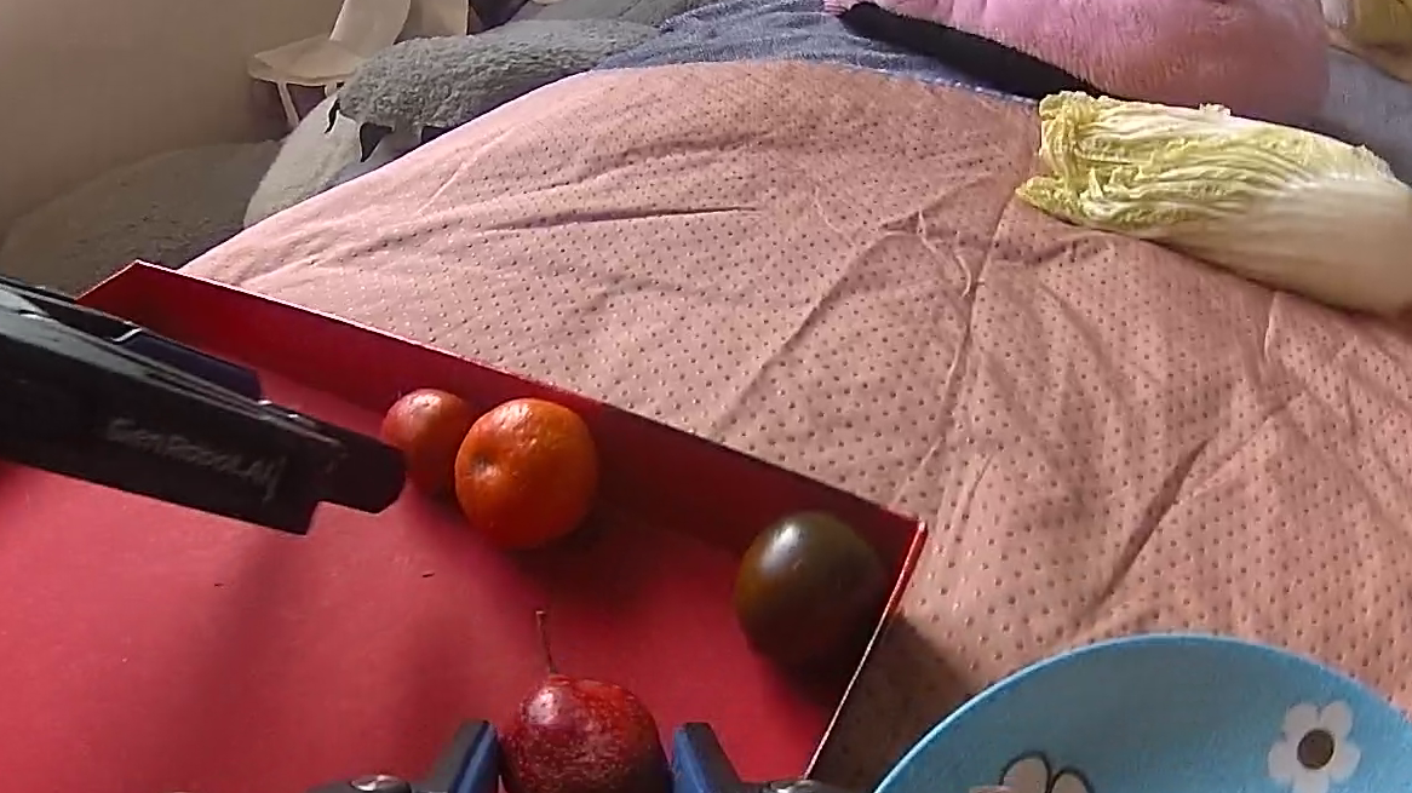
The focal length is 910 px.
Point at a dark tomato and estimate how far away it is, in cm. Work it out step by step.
Position in the image: (809, 580)
Edges: (769, 661), (849, 527)
Size in the image = sqrt((849 - 769)^2 + (661 - 527)^2) = 156 px
True size ≈ 3.7 cm
Depth = focal length * true size / size in the image = 910 * 3.7 / 156 = 21.6 cm
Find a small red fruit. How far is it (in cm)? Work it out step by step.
Position in the image: (430, 435)
Edges: (411, 478), (435, 390)
Size in the image = sqrt((435 - 411)^2 + (478 - 390)^2) = 91 px
True size ≈ 2.7 cm
Depth = focal length * true size / size in the image = 910 * 2.7 / 91 = 27.0 cm
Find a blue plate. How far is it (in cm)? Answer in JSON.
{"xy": [1228, 780], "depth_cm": 17.9}
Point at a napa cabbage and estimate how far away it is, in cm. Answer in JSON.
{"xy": [1228, 195], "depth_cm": 30.5}
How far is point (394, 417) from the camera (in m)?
0.269
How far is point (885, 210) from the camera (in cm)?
37.4
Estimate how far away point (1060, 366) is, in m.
0.294
